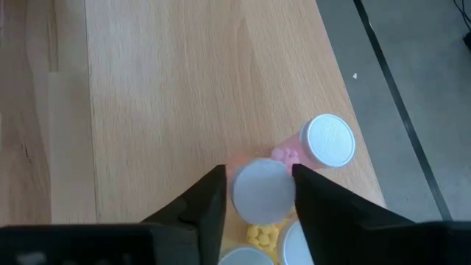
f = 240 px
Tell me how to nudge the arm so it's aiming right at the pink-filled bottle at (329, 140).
31 millimetres to the right / 13 millimetres up.
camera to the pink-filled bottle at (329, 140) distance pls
112 millimetres.
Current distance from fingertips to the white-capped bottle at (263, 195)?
14 millimetres.
